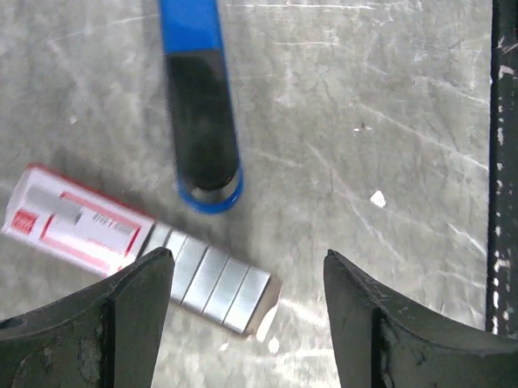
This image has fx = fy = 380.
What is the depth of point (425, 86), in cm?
23.1
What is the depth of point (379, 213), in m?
0.227
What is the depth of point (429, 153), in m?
0.231
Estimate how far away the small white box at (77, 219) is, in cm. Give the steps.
Real span ≈ 3.8 cm
Edges: (59, 258), (92, 189)
Span in pixels = √((92 − 59)² + (258 − 189)²) = 76 px
Depth = focal length × real span / span in pixels = 380 × 3.8 / 76 = 19.0 cm
